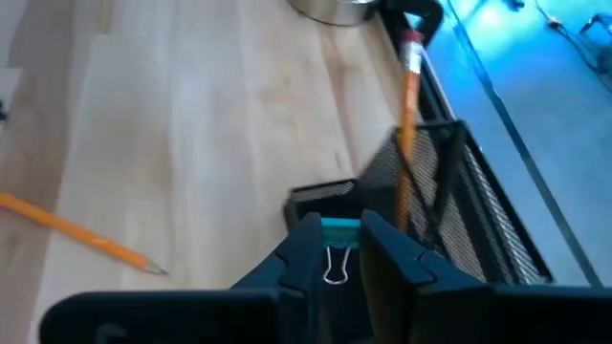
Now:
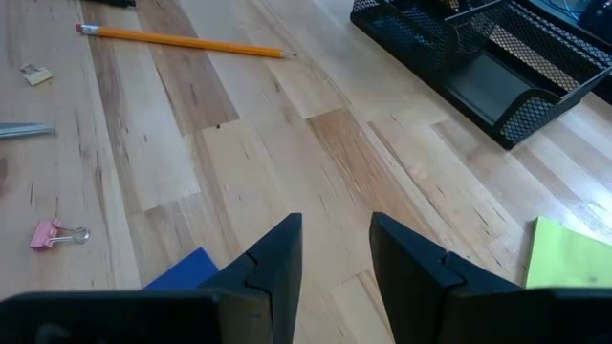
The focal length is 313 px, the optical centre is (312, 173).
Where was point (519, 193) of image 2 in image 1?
out of view
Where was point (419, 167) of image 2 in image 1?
out of view
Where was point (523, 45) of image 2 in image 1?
hidden
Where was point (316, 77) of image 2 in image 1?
hidden
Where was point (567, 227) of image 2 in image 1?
out of view
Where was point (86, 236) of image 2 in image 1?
out of view
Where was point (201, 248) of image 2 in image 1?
out of view
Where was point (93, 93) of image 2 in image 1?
out of view
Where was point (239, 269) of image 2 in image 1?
on the gripper
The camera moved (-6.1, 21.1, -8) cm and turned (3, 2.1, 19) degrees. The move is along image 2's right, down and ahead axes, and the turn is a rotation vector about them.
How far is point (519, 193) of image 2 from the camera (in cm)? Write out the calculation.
In image 1: out of view, so can't triangulate
Depth ~ 21.9 cm
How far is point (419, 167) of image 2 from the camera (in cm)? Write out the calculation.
In image 1: out of view, so can't triangulate
Depth ~ 22.3 cm
